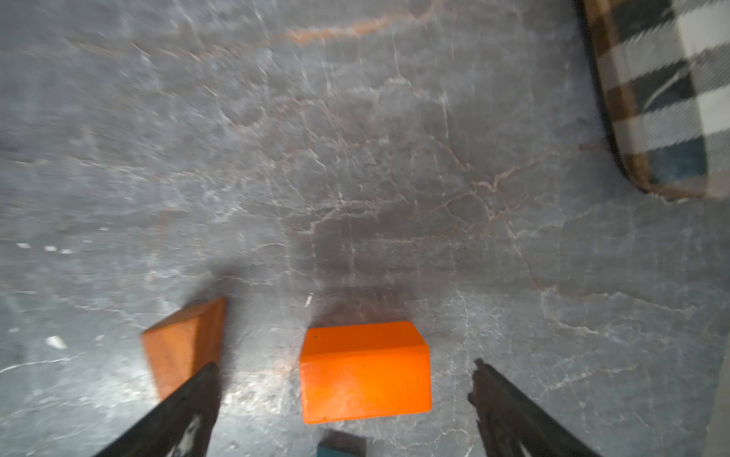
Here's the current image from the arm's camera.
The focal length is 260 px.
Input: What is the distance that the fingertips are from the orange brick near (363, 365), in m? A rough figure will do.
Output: That's about 0.02 meters.
